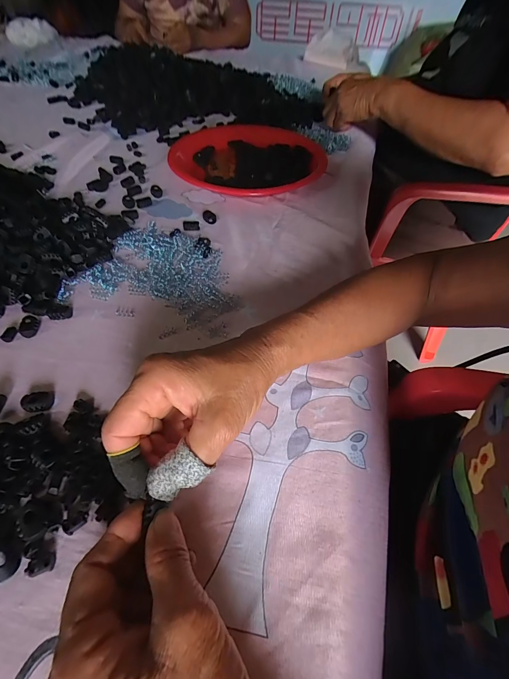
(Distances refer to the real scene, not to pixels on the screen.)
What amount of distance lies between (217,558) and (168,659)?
0.079 metres

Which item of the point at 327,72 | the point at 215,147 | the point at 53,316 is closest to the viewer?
the point at 53,316

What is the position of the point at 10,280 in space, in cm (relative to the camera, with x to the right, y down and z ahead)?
(-26.2, -6.3, 34.3)

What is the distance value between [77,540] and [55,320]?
0.688 ft

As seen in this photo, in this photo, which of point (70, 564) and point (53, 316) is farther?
point (53, 316)

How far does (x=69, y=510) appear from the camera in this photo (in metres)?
0.223

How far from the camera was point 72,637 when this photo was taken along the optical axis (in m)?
0.136

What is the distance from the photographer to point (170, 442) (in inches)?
9.18

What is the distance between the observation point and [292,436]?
0.261 m

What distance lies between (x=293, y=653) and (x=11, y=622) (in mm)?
165

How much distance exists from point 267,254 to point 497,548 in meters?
0.346

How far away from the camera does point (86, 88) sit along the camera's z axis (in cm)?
75.0

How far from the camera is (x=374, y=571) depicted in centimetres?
22.3

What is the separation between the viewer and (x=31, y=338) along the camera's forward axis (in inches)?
12.38

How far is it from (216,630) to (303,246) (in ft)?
1.266

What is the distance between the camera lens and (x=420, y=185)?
1.824 feet

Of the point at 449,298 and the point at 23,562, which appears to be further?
the point at 449,298

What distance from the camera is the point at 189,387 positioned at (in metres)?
0.199

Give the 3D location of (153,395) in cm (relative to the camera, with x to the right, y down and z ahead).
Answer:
(-6.1, 3.4, 19.3)

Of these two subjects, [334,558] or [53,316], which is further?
[53,316]

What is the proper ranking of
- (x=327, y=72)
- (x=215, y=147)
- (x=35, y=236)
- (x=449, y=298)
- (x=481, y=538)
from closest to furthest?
(x=481, y=538)
(x=449, y=298)
(x=35, y=236)
(x=215, y=147)
(x=327, y=72)

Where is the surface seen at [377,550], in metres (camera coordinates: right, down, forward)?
(0.089, 0.153, 0.233)

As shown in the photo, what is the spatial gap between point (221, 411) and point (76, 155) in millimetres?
586
